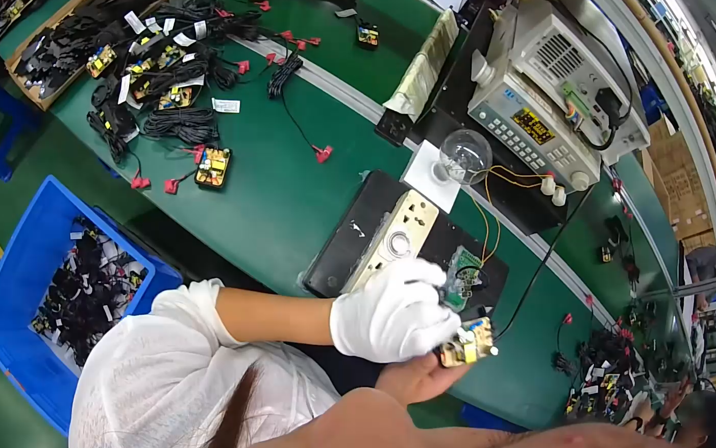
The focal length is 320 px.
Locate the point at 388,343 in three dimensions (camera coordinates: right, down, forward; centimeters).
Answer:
(2.6, 9.5, 24.0)

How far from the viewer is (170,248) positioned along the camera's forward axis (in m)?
1.147

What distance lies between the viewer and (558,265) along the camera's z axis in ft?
1.877

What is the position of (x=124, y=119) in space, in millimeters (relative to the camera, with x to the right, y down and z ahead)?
(-328, -150, 337)

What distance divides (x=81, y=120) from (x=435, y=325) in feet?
1.847

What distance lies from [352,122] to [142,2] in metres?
0.496

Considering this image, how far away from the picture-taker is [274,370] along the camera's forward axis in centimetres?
28.2

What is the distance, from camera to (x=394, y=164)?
0.479 meters

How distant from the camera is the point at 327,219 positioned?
428 millimetres

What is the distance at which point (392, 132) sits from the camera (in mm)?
481

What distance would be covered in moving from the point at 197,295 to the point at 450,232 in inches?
14.09

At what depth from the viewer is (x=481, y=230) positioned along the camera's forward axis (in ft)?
1.564

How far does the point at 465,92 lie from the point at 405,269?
0.320 meters

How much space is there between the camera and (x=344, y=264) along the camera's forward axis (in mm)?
395

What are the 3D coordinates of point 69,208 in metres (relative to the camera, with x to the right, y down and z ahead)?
(-0.813, -0.036, 0.612)

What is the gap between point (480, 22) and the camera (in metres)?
0.521

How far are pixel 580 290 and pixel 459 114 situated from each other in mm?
505
